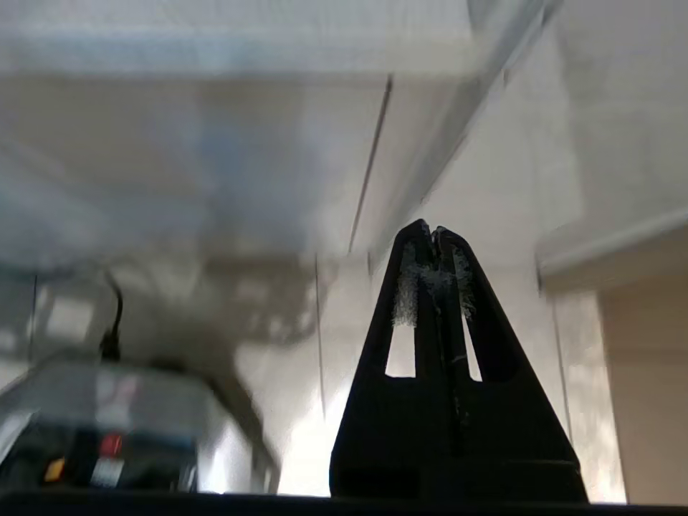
Question: How far does the camera sit from point [336, 63], in centimeters? Number only.
Answer: 25.9

Question: Estimate how far from the lens point [461, 24] is. (in centimeters) Number only.
Answer: 26.3

Question: Depth to point [480, 41], please. (in centimeters) Number only.
Answer: 25.4

Question: Point [18, 24] is less than 13 centimeters from camera, true? Yes or no?
Answer: No.

Question: Estimate the real-world distance between point [167, 22] and point [18, 24]. (in centimeters) Number only.
Answer: 7.5

Question: Could you estimate how far point [229, 20] is from the camera, in centimeters? Number only.
Answer: 26.0

Question: How far apart are point [480, 41] and point [336, 63] in real space, point to point, in centimeters? Number only.
Answer: 8.4

